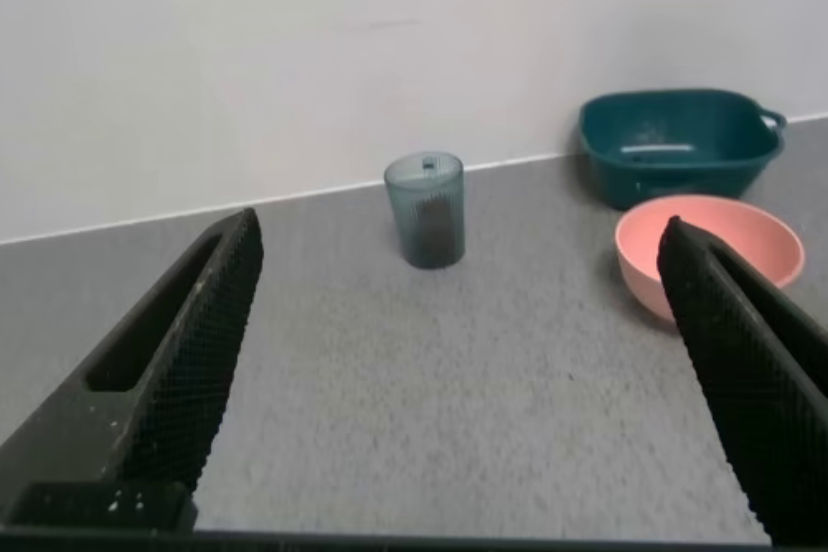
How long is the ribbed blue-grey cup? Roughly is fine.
128 mm
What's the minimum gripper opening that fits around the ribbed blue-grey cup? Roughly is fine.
74 mm
